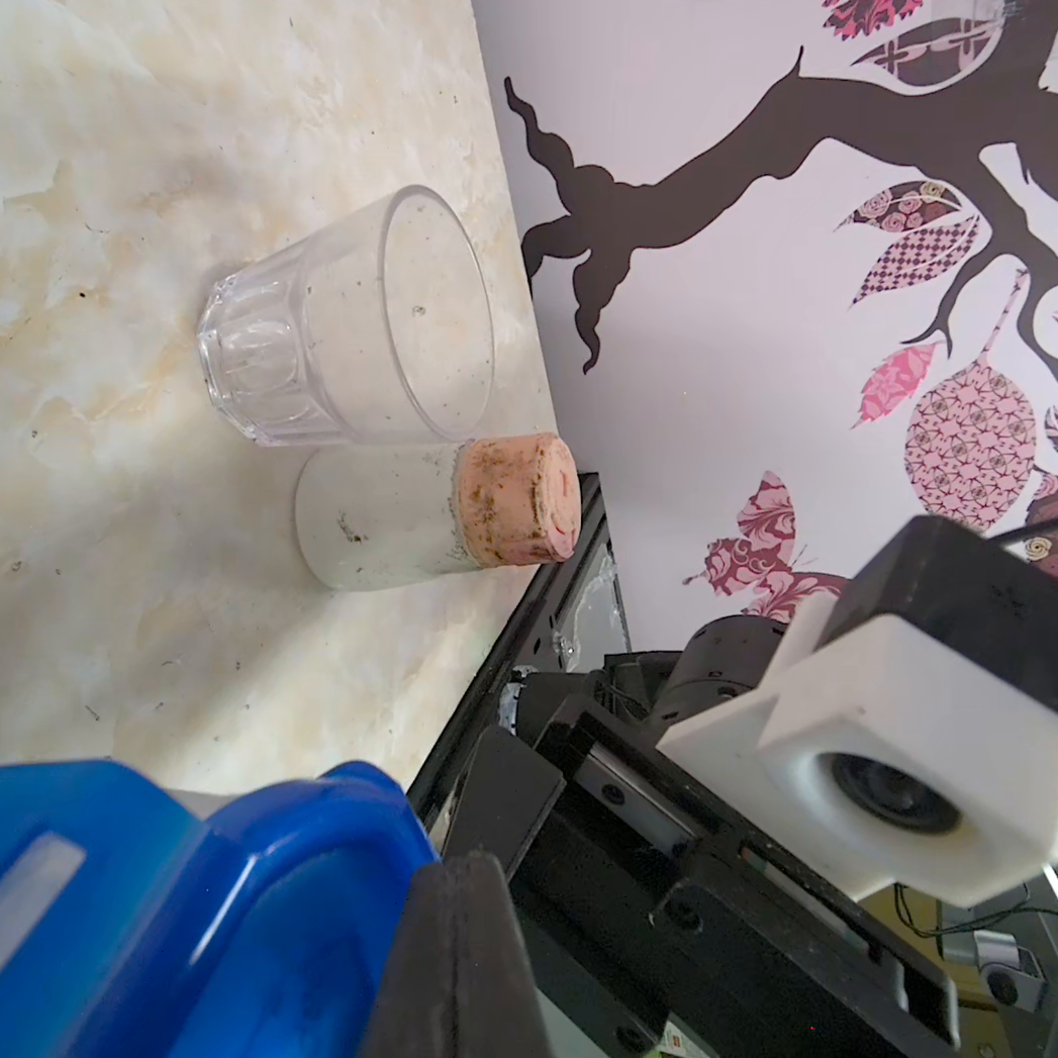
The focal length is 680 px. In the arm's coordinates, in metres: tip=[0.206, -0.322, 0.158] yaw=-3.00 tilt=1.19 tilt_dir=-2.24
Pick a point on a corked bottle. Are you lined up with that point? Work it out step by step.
Corked bottle: at (419, 512)
Going straight down, the gripper lands at: (392, 893)
Error right in the image ≈ 0.134 m
Error up in the image ≈ 0.091 m
Image right, in the arm's axes = (cos(yaw), sin(yaw)) = (cos(-3.00), sin(-3.00)) = (-0.990, -0.141)
Image up, in the arm's axes = (-sin(yaw), cos(yaw)) = (0.141, -0.990)
Move = error right * image right + error up * image up = 0.134 * (-0.990, -0.141) + 0.091 * (0.141, -0.990) = (-0.120, -0.109) m
Goal = tip + move = (0.206, -0.322) + (-0.120, -0.109) = (0.086, -0.431) m
Distance to move = sqrt((-0.120)^2 + (-0.109)^2) = 0.162 m
Lined up (within 0.02 m)? 0.162 >= 0.02, so no
